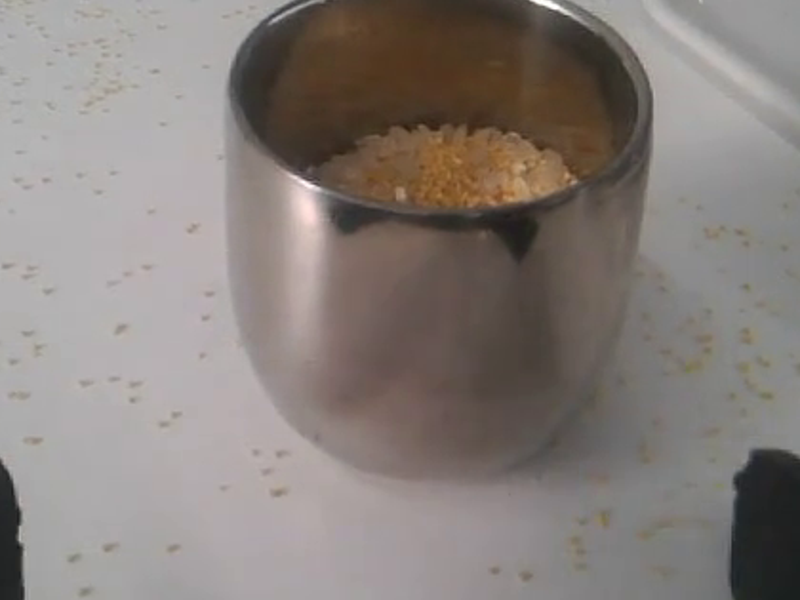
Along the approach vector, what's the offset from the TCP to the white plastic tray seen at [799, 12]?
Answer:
21.4 centimetres
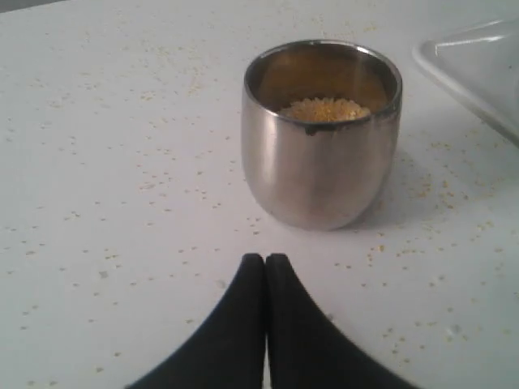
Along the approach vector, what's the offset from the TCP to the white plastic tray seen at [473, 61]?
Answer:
22.2 centimetres
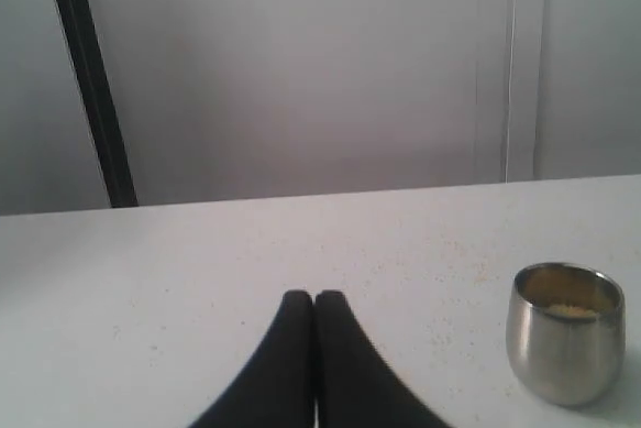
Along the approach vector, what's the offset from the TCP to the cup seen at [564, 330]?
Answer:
18.5 centimetres
